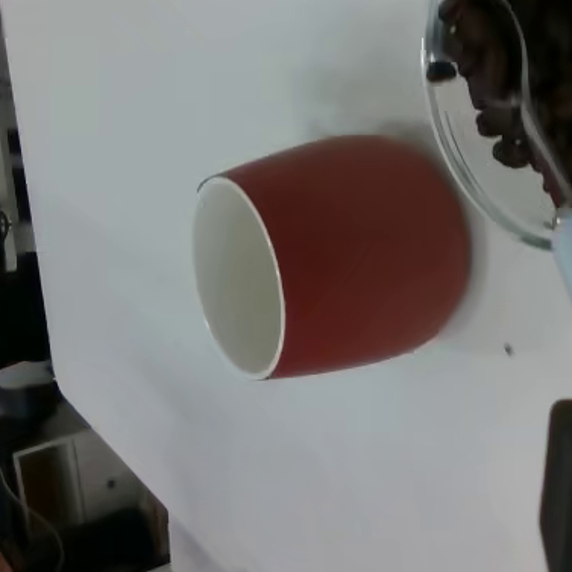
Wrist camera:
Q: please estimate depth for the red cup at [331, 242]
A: Approx. 0.326 metres
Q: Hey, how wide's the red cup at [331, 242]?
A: Approx. 0.112 metres
